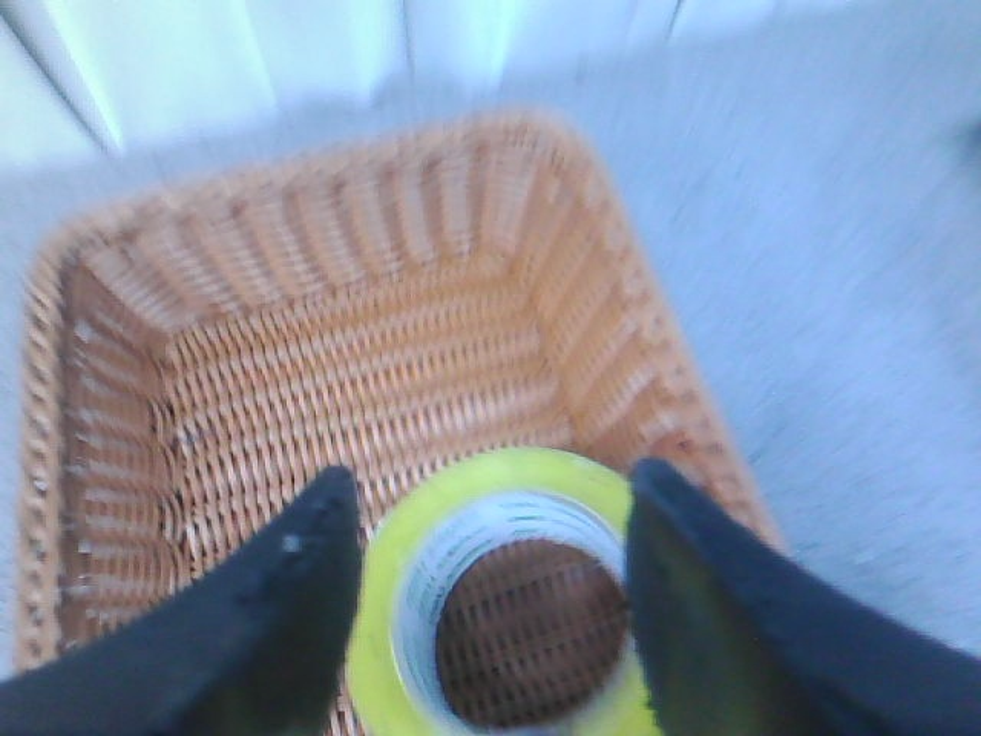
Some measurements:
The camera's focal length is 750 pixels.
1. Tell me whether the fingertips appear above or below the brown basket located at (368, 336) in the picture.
Below
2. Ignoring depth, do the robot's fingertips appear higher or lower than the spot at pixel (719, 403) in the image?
Lower
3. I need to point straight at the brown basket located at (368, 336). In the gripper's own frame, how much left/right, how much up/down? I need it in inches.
2.1 in left and 2.0 in down
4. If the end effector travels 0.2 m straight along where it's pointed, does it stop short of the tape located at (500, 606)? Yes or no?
No
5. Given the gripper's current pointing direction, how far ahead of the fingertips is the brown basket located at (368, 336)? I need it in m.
0.230 m
